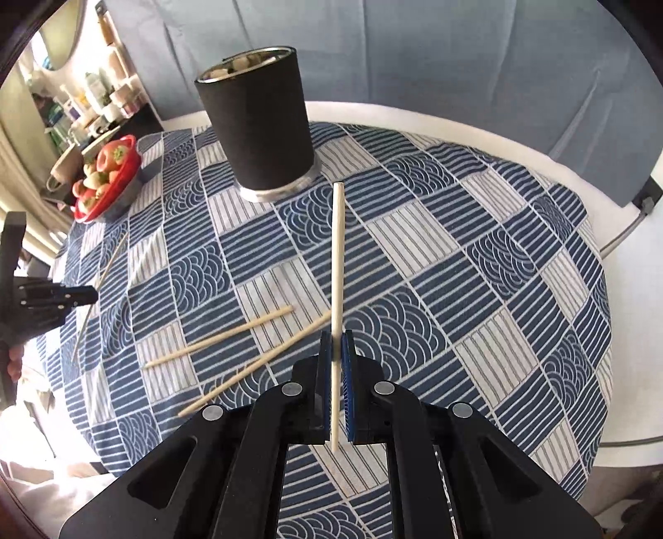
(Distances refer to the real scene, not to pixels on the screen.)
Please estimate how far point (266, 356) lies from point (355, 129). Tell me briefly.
approx 33.3 cm

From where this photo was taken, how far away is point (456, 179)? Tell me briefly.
Maybe 28.4 cm.

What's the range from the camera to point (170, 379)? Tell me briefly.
About 20.5 cm from the camera.

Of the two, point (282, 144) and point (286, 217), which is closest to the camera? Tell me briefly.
Closer: point (282, 144)

